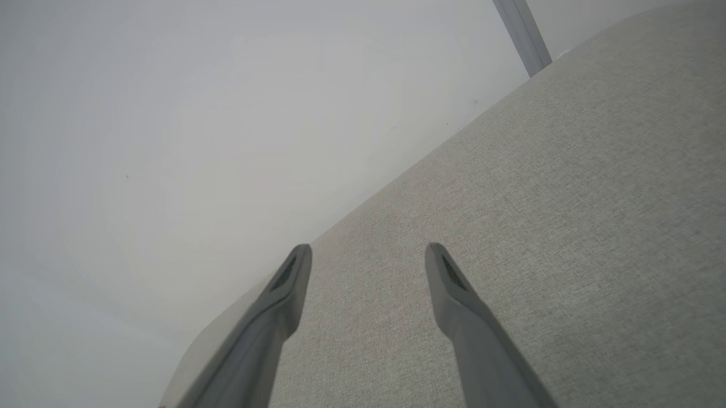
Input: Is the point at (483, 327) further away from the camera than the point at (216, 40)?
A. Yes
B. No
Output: B.
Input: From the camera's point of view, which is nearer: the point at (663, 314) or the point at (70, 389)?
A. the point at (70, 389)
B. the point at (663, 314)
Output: B.
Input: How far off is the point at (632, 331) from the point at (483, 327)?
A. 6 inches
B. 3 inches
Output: A.
